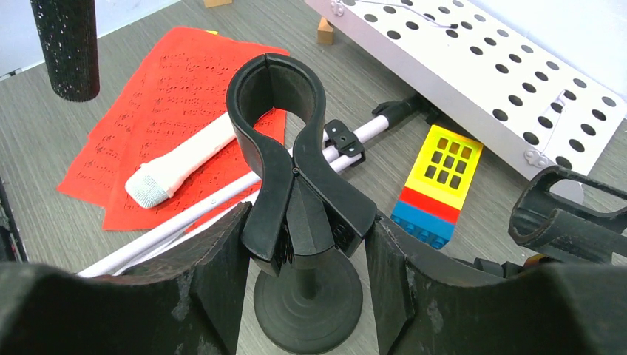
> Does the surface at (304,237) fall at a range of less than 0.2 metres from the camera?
yes
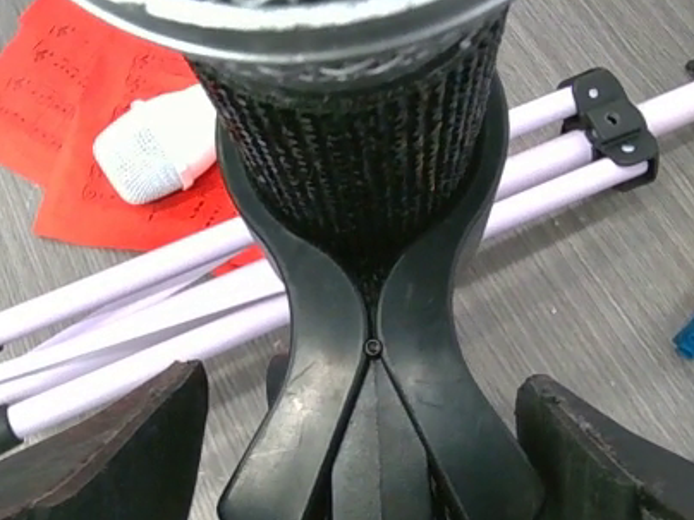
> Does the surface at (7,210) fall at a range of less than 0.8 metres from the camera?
yes
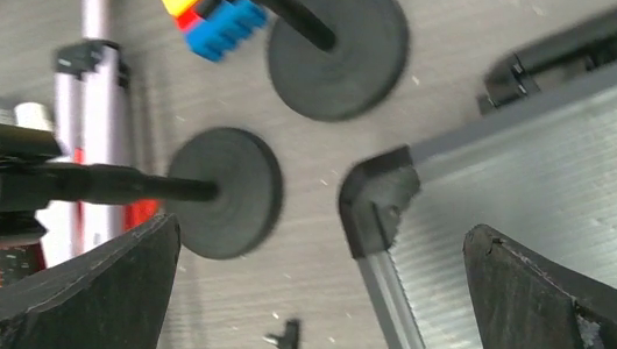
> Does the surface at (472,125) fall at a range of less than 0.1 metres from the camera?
no
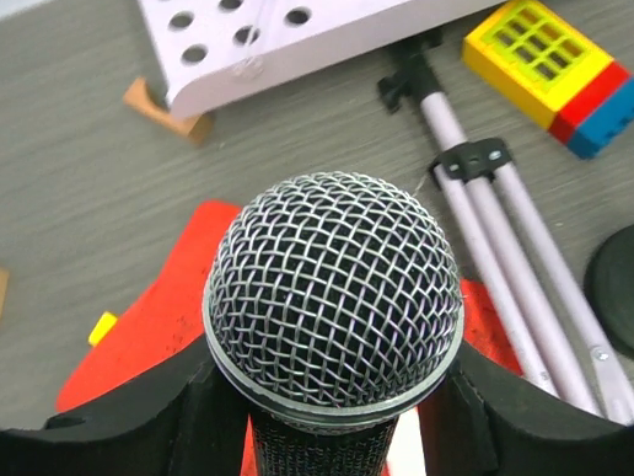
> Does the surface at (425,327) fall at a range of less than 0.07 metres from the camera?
no
